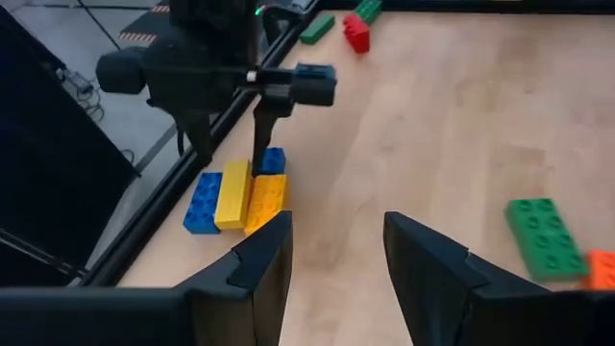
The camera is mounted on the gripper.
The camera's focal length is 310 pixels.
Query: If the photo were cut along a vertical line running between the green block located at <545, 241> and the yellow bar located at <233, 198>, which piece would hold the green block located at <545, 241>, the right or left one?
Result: Right.
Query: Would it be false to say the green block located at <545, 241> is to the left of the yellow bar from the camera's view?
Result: Yes.
